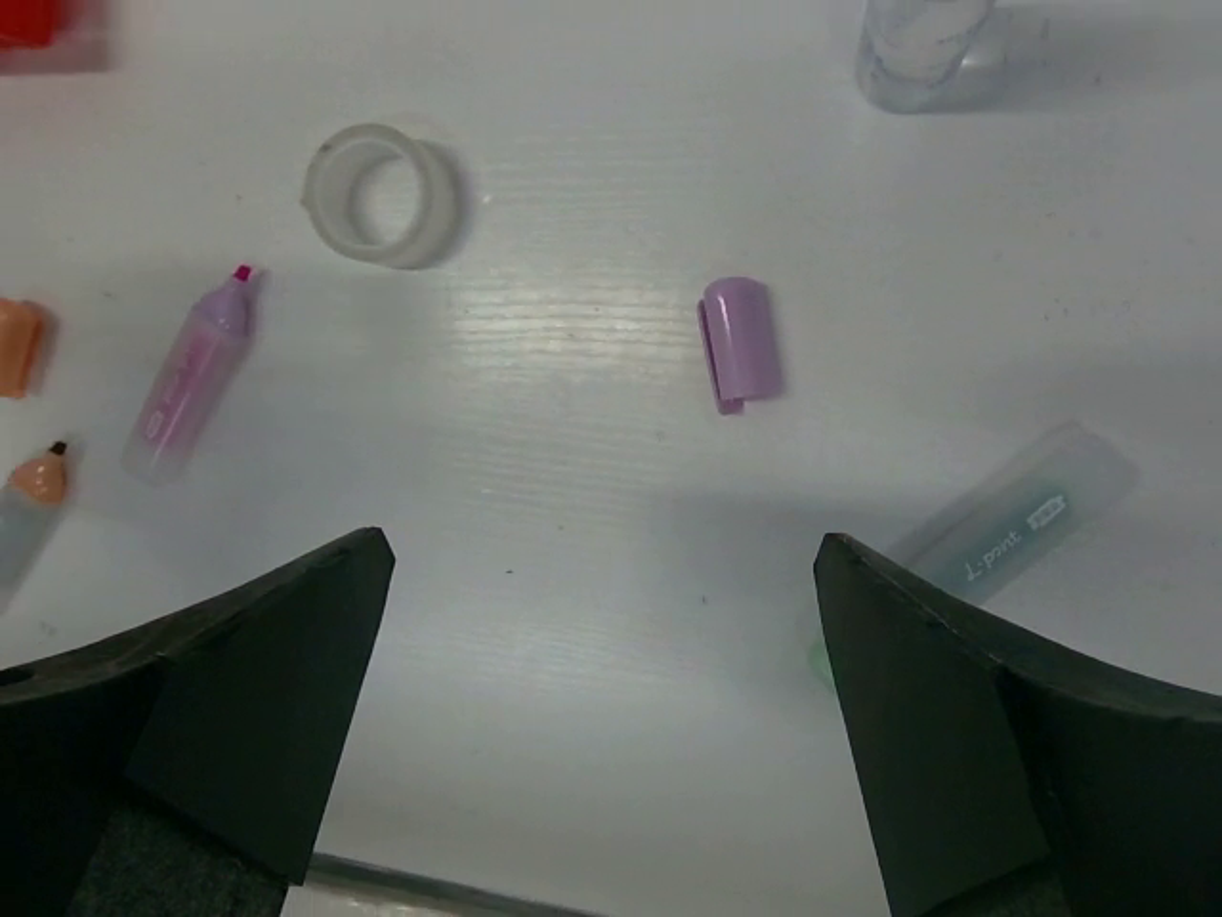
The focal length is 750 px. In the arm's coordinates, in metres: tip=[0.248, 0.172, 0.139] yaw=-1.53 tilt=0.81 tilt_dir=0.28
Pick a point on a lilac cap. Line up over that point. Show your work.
Lilac cap: at (736, 310)
Where the gripper would land: (700, 476)
Gap right in the picture ≈ 0.013 m
Gap up in the picture ≈ 0.057 m
Picture right, in the arm's axes = (cos(yaw), sin(yaw)) = (cos(-1.53), sin(-1.53)) = (0.041, -0.999)
Picture up, in the arm's axes = (-sin(yaw), cos(yaw)) = (0.999, 0.041)
Move = gap right × picture right + gap up × picture up = 0.013 × (0.041, -0.999) + 0.057 × (0.999, 0.041) = (0.057, -0.011) m
New position = tip + move = (0.248, 0.172) + (0.057, -0.011) = (0.305, 0.161) m
Length of the move = √(0.057² + (-0.011)²) = 0.058 m
Already lined up (within 0.02 m)? 0.058 ≥ 0.02, so no
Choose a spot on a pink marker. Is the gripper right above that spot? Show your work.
Pink marker: at (214, 339)
Where the gripper would land: (700, 476)
Gap right in the picture ≈ -0.193 m
Gap up in the picture ≈ 0.051 m
Picture right, in the arm's axes = (cos(yaw), sin(yaw)) = (cos(-1.53), sin(-1.53)) = (0.041, -0.999)
Picture up, in the arm's axes = (-sin(yaw), cos(yaw)) = (0.999, 0.041)
Move = gap right × picture right + gap up × picture up = -0.193 × (0.041, -0.999) + 0.051 × (0.999, 0.041) = (0.043, 0.195) m
New position = tip + move = (0.248, 0.172) + (0.043, 0.195) = (0.291, 0.367) m
Length of the move = √(0.043² + 0.195²) = 0.200 m
Lined up (within 0.02 m)? 0.200 ≥ 0.02, so no
